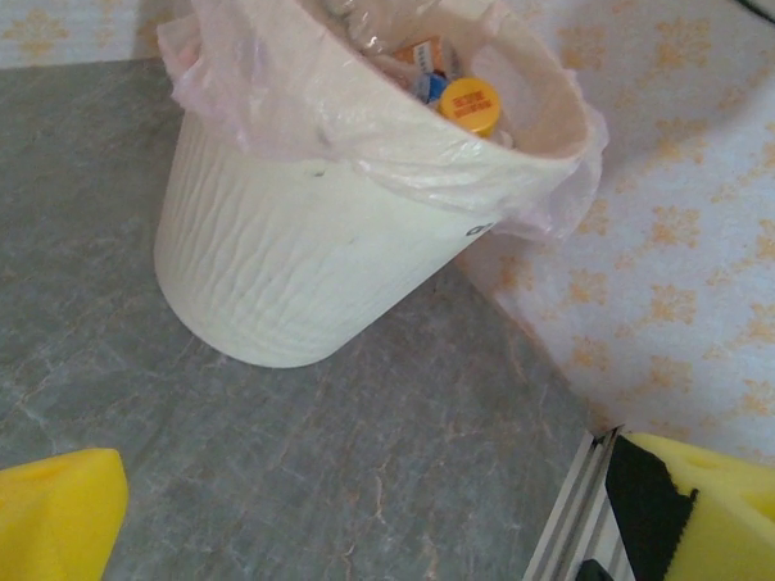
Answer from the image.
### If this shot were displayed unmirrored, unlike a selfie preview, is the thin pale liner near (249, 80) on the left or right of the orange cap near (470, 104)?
Left

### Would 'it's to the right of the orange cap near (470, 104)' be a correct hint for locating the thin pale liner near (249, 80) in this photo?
No

